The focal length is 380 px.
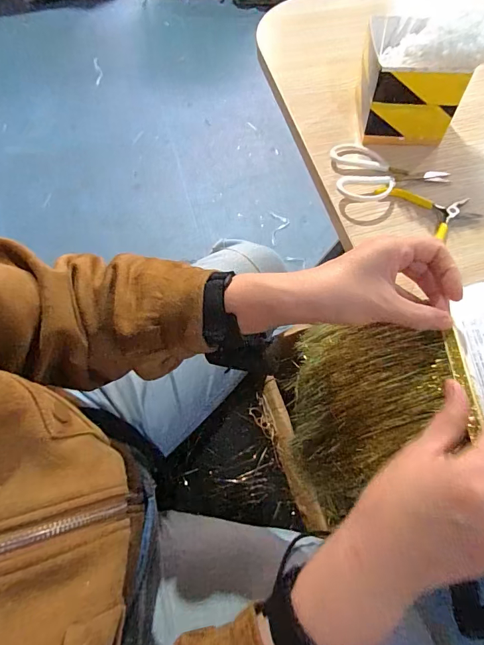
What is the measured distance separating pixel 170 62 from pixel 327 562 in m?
2.04

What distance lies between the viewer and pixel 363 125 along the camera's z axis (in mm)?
430

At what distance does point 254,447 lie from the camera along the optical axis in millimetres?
578

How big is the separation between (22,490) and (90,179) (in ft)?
5.19

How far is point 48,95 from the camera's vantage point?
1794 millimetres

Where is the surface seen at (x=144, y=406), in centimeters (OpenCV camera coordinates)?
(-12.0, 10.4, 52.1)

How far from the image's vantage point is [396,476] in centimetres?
23.8

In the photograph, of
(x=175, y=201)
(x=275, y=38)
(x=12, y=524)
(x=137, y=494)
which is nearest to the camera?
(x=12, y=524)

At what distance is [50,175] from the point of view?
162.2 cm

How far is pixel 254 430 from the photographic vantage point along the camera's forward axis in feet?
1.94

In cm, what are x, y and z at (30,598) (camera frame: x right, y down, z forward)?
(-10.7, 14.2, 22.9)

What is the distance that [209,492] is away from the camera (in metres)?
0.55

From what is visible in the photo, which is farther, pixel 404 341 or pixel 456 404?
pixel 404 341

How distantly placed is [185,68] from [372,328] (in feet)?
5.97

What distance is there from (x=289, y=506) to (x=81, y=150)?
1624 mm

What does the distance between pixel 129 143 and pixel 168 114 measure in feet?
0.70

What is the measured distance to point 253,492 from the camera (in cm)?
55.0

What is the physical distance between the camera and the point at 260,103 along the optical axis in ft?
5.07

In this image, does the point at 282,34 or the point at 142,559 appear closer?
the point at 142,559

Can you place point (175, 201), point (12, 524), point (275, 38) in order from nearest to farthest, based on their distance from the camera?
point (12, 524) → point (275, 38) → point (175, 201)

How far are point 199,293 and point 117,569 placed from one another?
0.19 metres

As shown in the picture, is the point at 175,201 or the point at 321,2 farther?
the point at 175,201

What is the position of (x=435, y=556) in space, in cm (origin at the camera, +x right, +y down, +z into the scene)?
(11.0, 13.0, 21.2)
